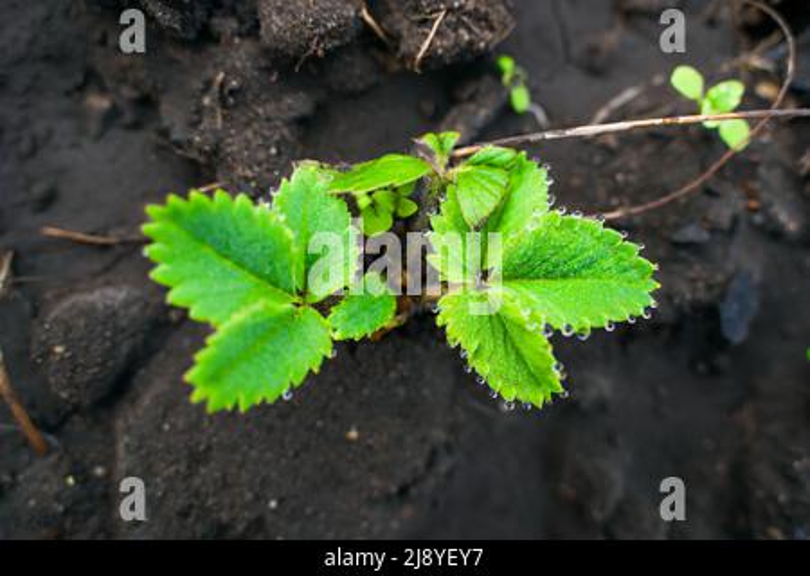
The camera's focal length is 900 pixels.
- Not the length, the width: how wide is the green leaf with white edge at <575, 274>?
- 1.9 cm
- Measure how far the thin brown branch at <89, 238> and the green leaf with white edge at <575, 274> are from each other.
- 10.7 cm
